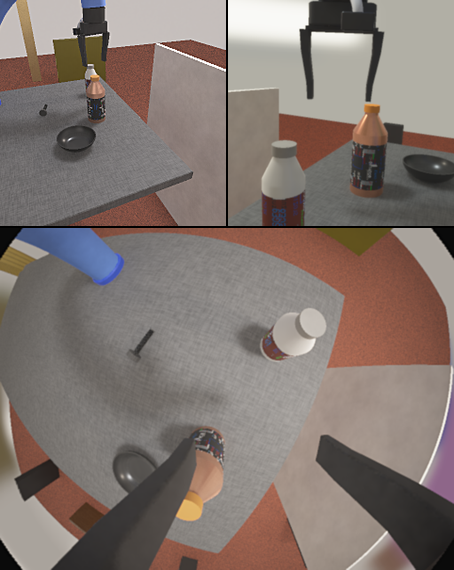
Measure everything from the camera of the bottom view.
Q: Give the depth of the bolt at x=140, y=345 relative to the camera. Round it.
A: approximately 26 cm
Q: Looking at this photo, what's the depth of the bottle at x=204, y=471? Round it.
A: approximately 16 cm
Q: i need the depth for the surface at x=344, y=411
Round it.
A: approximately 59 cm
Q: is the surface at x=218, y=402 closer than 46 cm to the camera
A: yes
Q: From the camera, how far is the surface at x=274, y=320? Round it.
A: approximately 27 cm
